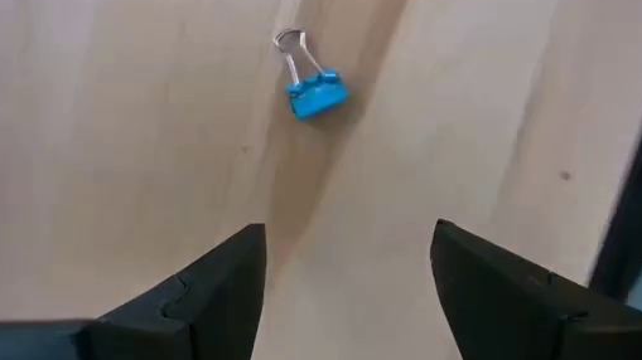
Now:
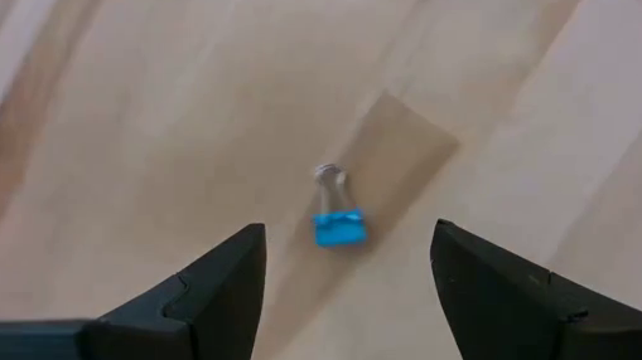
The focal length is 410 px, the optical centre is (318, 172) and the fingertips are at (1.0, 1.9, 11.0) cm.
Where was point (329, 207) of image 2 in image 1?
[300, 74]
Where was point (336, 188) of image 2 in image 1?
[301, 50]
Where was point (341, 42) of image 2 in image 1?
out of view
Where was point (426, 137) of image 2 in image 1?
out of view
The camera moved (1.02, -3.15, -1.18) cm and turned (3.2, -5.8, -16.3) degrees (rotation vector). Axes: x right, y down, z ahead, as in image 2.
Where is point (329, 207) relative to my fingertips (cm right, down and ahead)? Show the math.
Same point in image 1: (300, 74)
Lens distortion: small
Without the rotation = (300, 74) rotated by (-3.2, 5.8, 16.3) degrees = (366, 102)
Disparity in y = 102 − 207 = -105 px
Pixels from centre = 102 − 172 = -70 px
Depth = (focal length × move down − pixels from centre × move ahead) / disparity = (410 × (-3.15) − (-70) × (-1.18)) / (-105) = (-1291.5 − 82.6) / (-105) = -1374.1 / (-105) = 13.1 cm
Right of the camera = (x − centre x) × depth / focal length = (329 − 318) × 13.1 / 410 = 0.4 cm
Down from the camera = (y − centre y) × depth / focal length = (207 − 172) × 13.1 / 410 = 1.1 cm
From the fingertips = (right, down, depth) − fingertips = (0.4, 1.1, 13.1) − (1.0, 1.9, 11.0) = (-0.6, -0.8, 2.1) cm
Between the fingers? no
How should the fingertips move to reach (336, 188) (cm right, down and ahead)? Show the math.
Same point in image 1: (301, 50)
Lens distortion: small
Without the rotation = (301, 50) rotated by (-3.2, 5.8, 16.3) degrees = (373, 80)
Disparity in y = 80 − 188 = -108 px
Pixels from centre = 80 − 172 = -92 px
Depth = (focal length × move down − pixels from centre × move ahead) / disparity = (410 × (-3.15) − (-92) × (-1.18)) / (-108) = (-1291.5 − 108.56) / (-108) = -1400.06 / (-108) = 13.0 cm
Right of the camera = (x − centre x) × depth / focal length = (336 − 318) × 13.0 / 410 = 0.6 cm
Down from the camera = (y − centre y) × depth / focal length = (188 − 172) × 13.0 / 410 = 0.5 cm
From the fingertips = (right, down, depth) − fingertips = (0.6, 0.5, 13.0) − (1.0, 1.9, 11.0) = (-0.4, -1.4, 2.0) cm
Between the fingers? no
